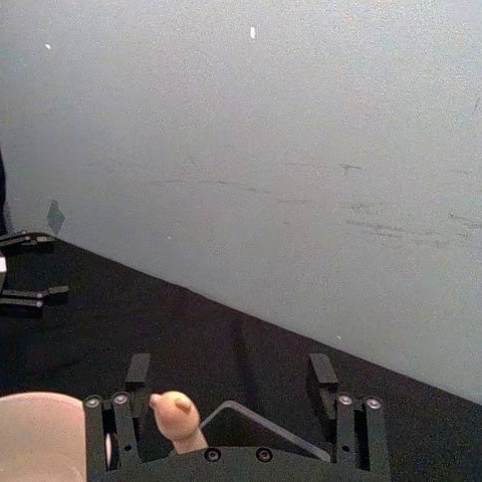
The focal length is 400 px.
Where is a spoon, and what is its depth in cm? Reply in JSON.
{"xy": [175, 419], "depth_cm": 16.9}
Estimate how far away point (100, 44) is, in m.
0.610
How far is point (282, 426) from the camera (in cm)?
36.7
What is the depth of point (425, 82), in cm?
35.9
